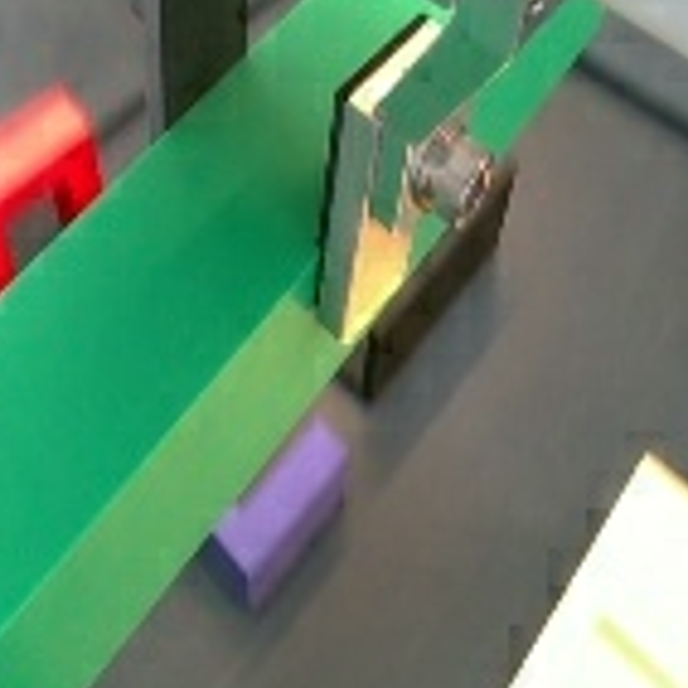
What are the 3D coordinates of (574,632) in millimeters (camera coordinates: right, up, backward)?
(87, -83, -307)

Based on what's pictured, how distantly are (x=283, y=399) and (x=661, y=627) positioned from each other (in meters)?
0.214

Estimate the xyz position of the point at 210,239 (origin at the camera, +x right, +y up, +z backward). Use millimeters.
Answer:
(-26, 15, -143)

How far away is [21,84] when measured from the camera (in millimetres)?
463

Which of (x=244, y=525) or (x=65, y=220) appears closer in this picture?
(x=244, y=525)

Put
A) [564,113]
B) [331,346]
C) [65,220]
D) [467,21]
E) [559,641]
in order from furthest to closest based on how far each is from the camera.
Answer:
[564,113] > [65,220] > [559,641] > [331,346] > [467,21]

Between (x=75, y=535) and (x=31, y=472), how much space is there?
12mm

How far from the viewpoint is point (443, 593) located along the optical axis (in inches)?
14.42

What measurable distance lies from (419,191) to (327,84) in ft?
0.171

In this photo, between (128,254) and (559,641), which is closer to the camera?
(128,254)

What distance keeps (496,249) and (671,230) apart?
105 millimetres

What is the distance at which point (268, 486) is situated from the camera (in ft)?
1.153

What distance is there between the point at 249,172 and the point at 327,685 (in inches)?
9.30

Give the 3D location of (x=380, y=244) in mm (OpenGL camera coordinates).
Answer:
(6, 13, -139)

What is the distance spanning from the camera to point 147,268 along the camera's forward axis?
0.455 ft

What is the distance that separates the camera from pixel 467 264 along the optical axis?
43.9 centimetres

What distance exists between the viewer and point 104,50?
19.70 inches

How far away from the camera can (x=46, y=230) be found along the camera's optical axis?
0.452m

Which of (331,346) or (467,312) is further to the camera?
(467,312)

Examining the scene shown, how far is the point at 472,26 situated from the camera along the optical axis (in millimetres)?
120

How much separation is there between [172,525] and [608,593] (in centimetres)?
22.6

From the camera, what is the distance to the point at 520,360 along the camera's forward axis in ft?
1.424

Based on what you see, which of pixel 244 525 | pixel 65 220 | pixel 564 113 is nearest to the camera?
pixel 244 525
